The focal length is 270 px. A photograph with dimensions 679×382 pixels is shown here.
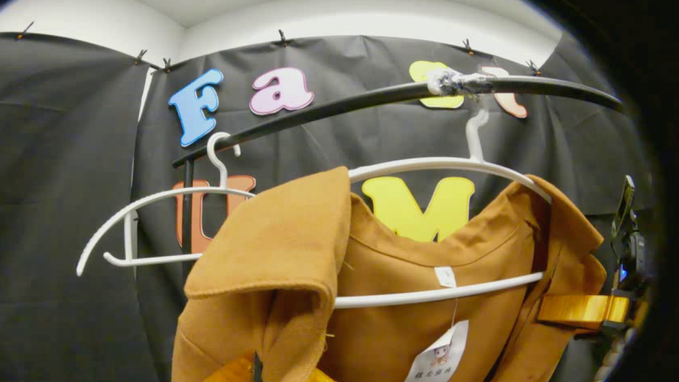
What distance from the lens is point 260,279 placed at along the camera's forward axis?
0.08 metres

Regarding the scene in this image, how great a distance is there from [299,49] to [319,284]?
99.8cm

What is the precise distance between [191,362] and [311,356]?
76 mm

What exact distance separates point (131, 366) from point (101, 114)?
1002mm

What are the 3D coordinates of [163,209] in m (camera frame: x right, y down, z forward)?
(-0.544, 0.046, 0.677)

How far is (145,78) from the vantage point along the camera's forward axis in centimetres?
76.0

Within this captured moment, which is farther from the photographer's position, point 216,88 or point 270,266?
point 216,88

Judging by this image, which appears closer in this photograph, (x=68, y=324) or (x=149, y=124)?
(x=68, y=324)

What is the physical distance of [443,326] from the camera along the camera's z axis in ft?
0.51

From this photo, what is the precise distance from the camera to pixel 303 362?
80 millimetres

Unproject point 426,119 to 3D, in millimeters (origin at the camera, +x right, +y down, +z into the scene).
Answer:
(278, -256, 749)

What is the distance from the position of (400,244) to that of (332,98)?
0.70 metres

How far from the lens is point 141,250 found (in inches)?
25.56

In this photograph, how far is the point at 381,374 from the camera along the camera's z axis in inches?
5.39

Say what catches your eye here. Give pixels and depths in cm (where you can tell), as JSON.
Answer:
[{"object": "black rail", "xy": [369, 101], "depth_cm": 21.2}, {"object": "paper tag", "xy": [434, 360], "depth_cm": 14.6}, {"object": "brown jacket", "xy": [401, 303], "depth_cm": 14.8}, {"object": "white hanger", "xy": [443, 164]}]

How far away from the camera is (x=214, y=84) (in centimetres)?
80.3

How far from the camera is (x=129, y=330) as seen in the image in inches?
19.65

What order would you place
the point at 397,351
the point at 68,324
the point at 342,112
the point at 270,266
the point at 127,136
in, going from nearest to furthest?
the point at 270,266 → the point at 397,351 → the point at 342,112 → the point at 68,324 → the point at 127,136
